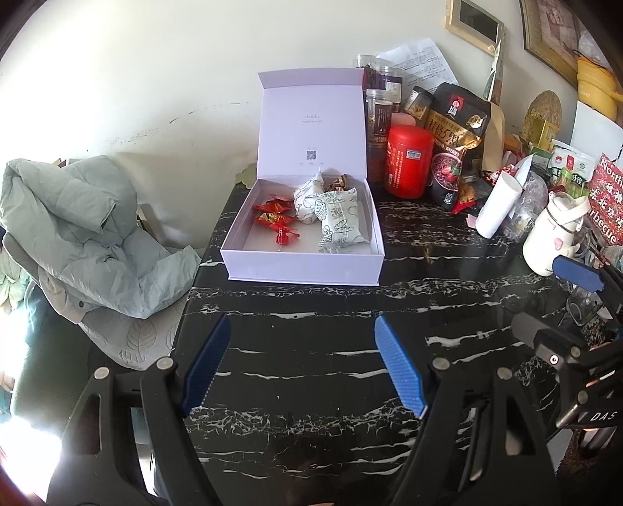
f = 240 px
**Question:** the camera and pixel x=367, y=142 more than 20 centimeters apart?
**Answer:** yes

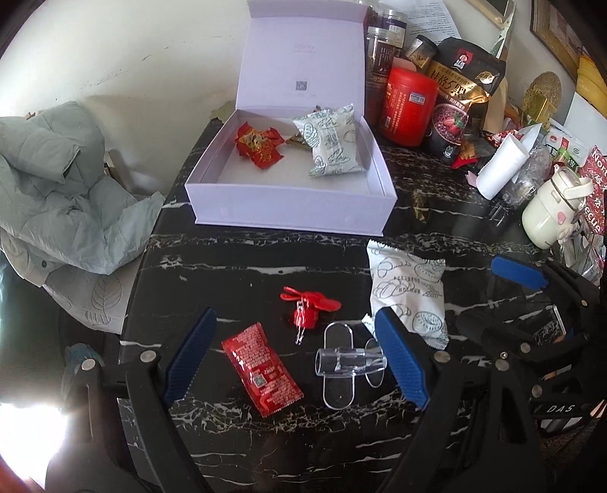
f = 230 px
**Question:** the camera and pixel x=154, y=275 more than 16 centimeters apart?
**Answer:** yes

